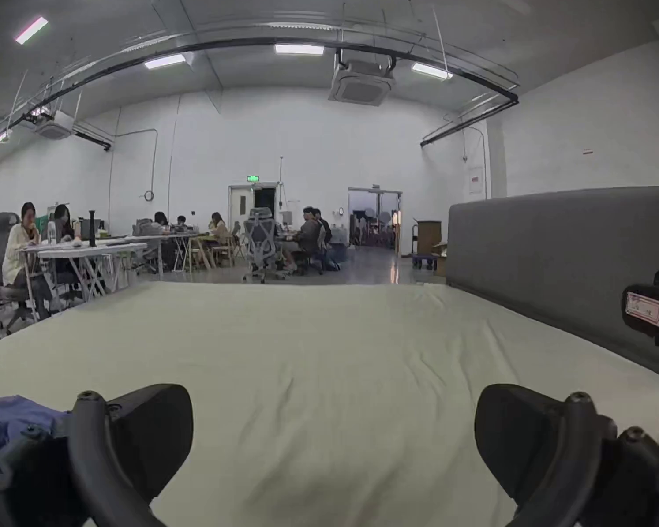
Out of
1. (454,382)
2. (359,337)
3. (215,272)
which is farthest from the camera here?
(215,272)

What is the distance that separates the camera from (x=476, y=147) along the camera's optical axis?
6.624 meters

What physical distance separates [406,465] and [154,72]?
331.47 inches

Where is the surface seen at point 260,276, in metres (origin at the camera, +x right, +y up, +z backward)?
(-1.182, -0.220, -4.197)

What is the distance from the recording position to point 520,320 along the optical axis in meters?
0.793

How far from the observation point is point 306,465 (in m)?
0.277

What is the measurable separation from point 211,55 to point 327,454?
7.458 meters

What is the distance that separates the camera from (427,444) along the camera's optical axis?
0.997ft

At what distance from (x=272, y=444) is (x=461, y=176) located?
9107mm

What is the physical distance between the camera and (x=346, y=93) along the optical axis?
147.88 inches

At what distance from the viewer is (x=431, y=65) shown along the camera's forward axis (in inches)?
122.89

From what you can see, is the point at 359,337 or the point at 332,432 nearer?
the point at 332,432

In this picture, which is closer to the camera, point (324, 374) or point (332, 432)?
point (332, 432)

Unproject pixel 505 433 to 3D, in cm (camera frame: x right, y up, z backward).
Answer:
(14.6, -14.2, -14.3)

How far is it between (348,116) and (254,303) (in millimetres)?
7387

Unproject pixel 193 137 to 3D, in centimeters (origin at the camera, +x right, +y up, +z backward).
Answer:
(-403.3, 372.9, -616.7)

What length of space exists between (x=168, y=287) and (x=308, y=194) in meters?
6.087

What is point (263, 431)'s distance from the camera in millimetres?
339

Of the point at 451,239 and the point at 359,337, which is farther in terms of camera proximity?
the point at 451,239

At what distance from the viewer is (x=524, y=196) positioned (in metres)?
0.845

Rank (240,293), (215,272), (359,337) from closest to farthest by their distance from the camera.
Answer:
(359,337), (240,293), (215,272)

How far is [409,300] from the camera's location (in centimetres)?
113.0

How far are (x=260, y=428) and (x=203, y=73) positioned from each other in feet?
23.597
